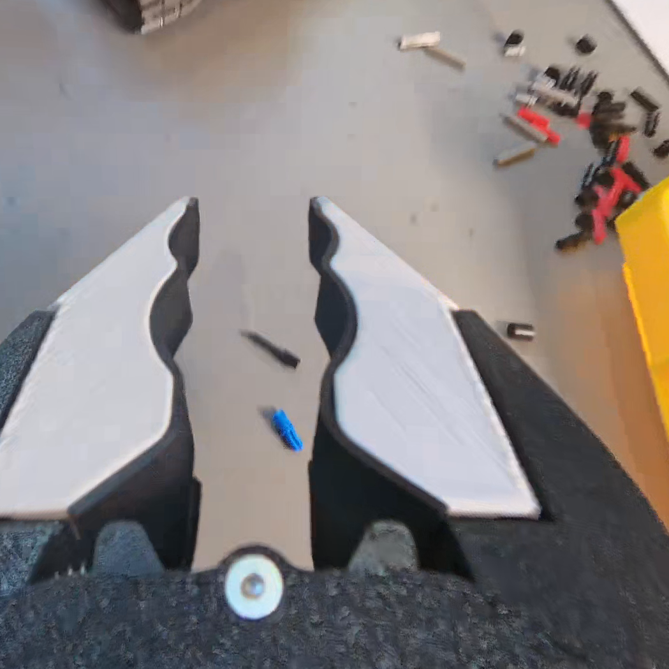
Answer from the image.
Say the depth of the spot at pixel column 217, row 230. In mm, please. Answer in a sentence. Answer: It's 223 mm away.
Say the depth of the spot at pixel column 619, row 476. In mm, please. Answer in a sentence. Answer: It's 77 mm away.
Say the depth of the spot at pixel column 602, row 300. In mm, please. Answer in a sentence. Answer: It's 250 mm away.
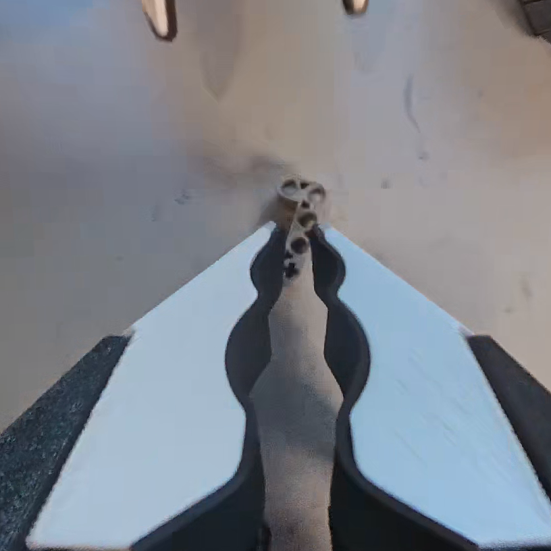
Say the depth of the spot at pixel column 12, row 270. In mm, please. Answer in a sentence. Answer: It's 169 mm away.
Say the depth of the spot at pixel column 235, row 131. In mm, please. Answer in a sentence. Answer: It's 178 mm away.
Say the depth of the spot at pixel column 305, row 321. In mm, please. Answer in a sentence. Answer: It's 162 mm away.
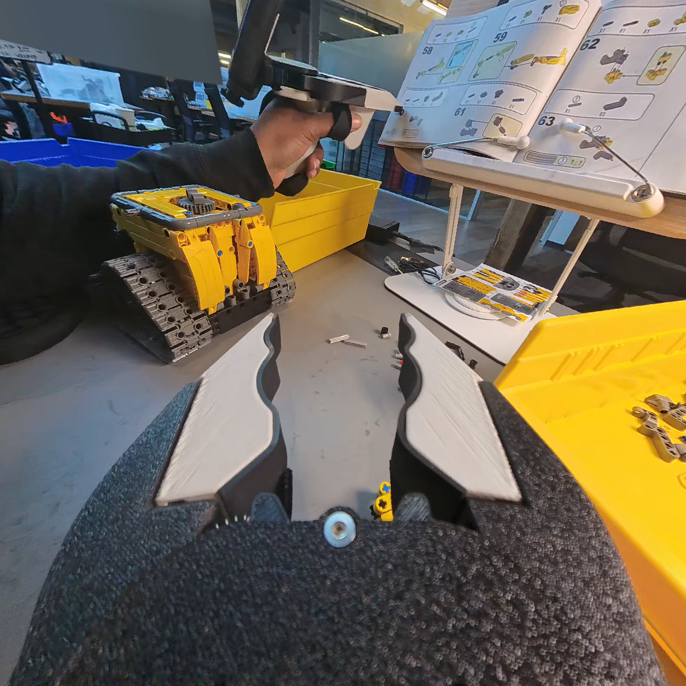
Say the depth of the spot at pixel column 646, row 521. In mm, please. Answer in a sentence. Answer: It's 182 mm away.
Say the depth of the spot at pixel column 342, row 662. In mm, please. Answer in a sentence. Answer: It's 38 mm away.
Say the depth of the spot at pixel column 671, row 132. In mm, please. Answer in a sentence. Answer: It's 208 mm away.
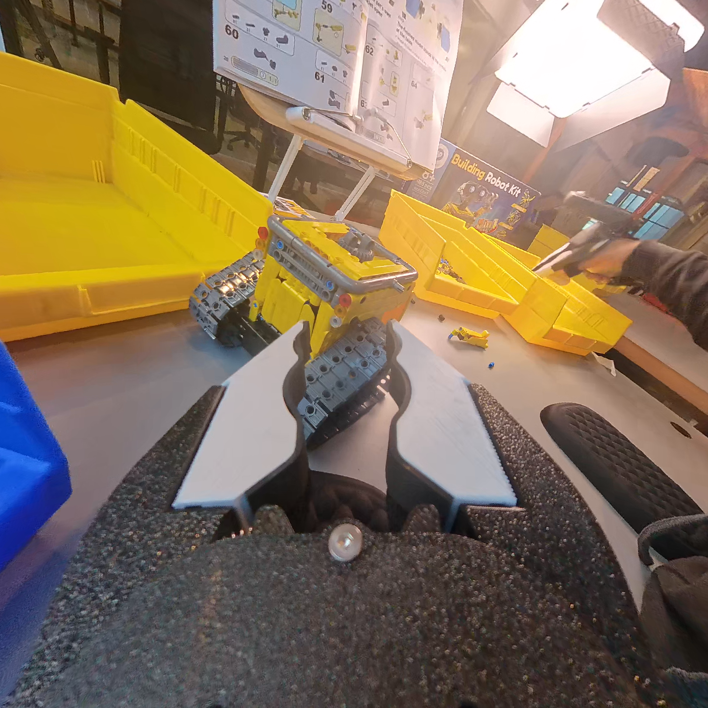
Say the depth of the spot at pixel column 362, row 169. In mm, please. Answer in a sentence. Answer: It's 1928 mm away.
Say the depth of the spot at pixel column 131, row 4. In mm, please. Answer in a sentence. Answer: It's 1416 mm away.
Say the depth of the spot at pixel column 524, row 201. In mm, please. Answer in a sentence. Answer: It's 736 mm away.
